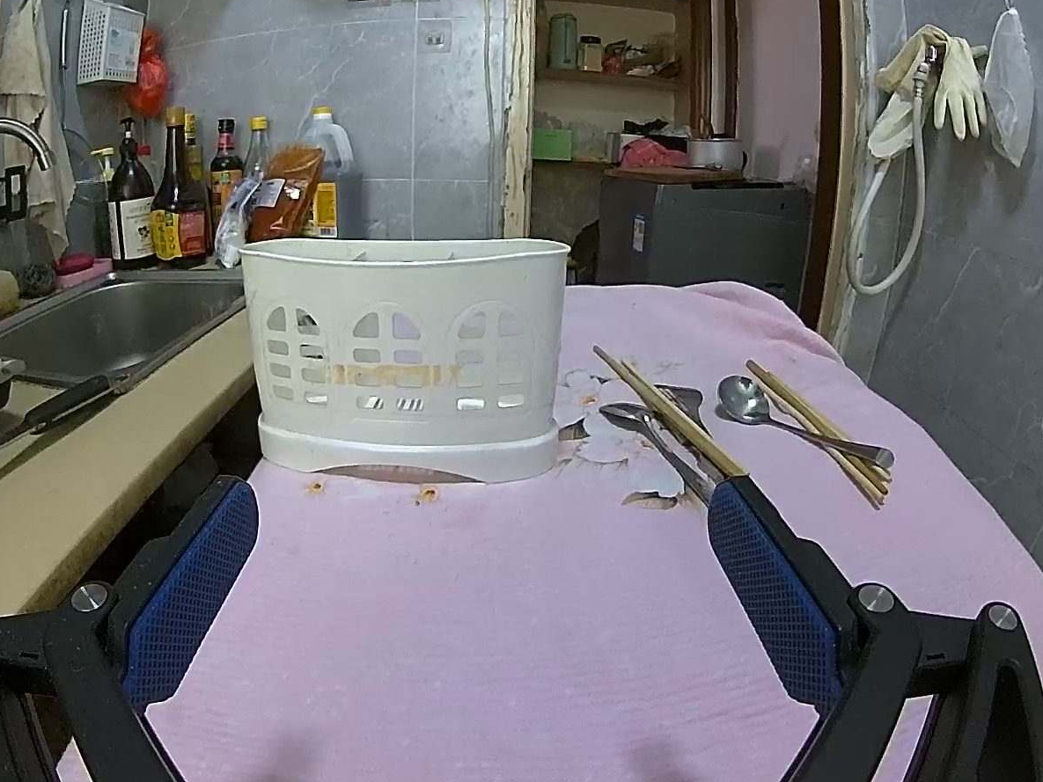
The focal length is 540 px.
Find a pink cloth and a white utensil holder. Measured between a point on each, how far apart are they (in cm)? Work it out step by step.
Pink cloth: pixel (475, 659), depth ≈ 18.0 cm
White utensil holder: pixel (407, 351), depth ≈ 27.7 cm
Difference across the image ≈ 12.1 cm
Depth difference = 27.7 − 18.0 = 9.7 cm
Straight-line distance = √(difference across the image² + depth difference²) = √(12.1² + 9.7²) = 15.5 cm
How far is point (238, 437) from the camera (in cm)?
39.3
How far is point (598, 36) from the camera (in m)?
2.025
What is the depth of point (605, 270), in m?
1.711
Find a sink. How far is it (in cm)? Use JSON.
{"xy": [114, 325], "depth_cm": 71.1}
